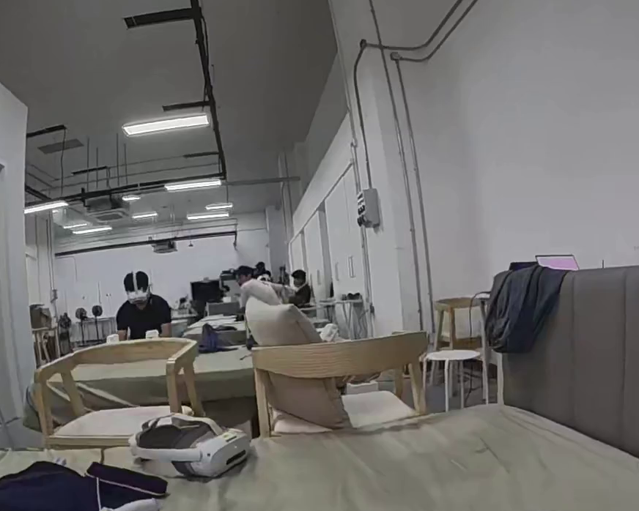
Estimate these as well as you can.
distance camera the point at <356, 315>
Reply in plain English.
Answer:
That's 5.27 m.
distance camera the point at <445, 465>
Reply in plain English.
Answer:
That's 0.74 m.
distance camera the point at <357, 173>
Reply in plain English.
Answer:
That's 4.85 m.
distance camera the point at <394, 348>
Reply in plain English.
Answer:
That's 1.10 m.
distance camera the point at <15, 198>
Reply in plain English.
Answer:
That's 3.15 m.
